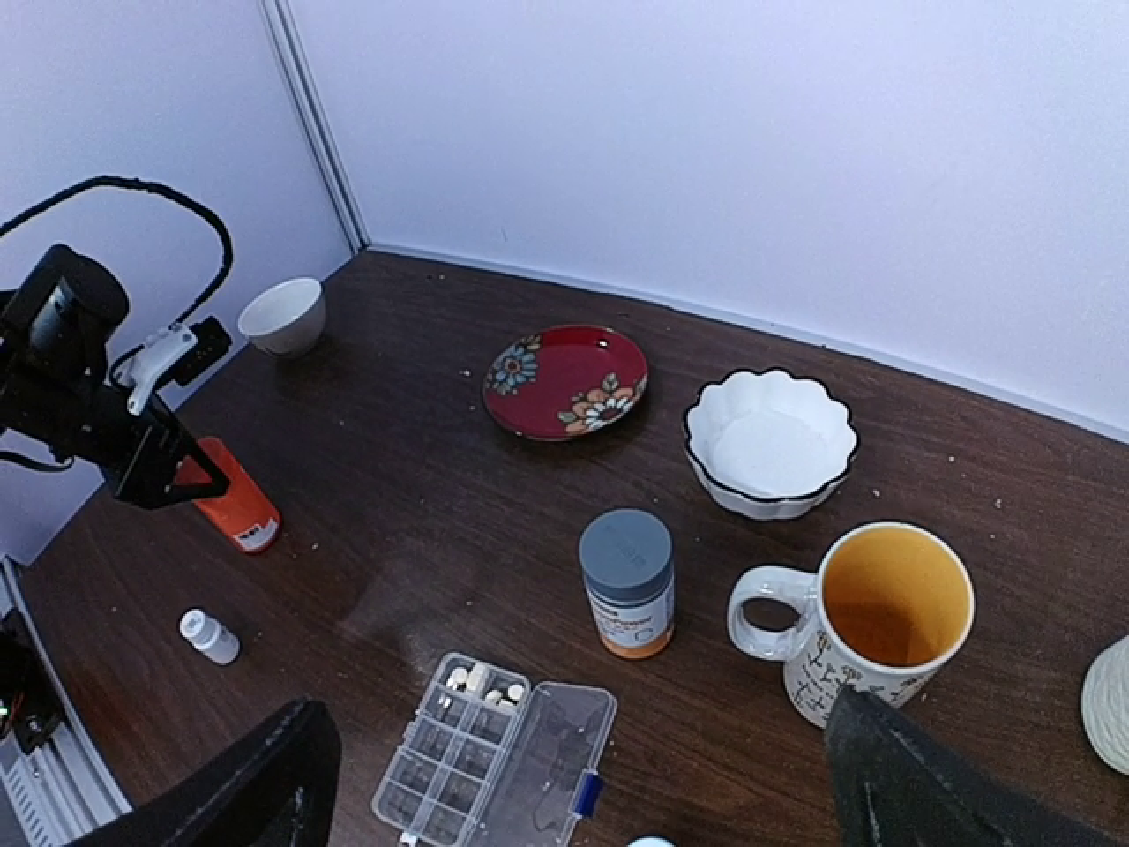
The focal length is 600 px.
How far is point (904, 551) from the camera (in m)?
0.29
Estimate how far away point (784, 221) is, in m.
0.53
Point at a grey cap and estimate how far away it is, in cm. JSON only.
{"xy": [625, 546], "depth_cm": 32.3}
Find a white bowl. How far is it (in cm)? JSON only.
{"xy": [770, 440], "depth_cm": 48.5}
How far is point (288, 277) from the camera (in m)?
0.83
